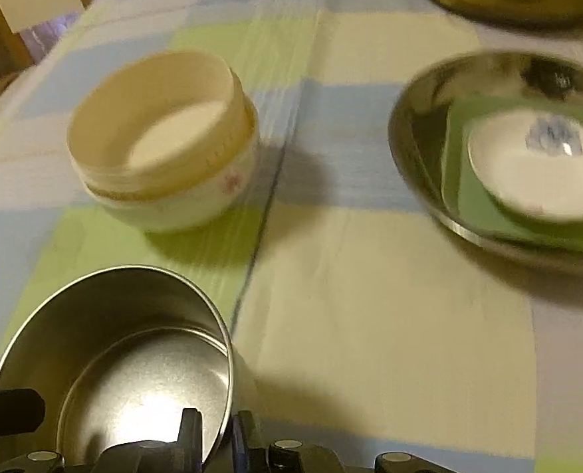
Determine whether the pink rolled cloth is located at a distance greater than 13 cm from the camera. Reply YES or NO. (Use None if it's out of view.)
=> None
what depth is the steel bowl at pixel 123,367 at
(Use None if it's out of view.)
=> approximately 19.9 cm
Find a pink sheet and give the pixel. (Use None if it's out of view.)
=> None
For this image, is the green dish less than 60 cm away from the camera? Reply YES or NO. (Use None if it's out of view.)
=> YES
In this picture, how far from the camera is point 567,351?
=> approximately 23.7 cm
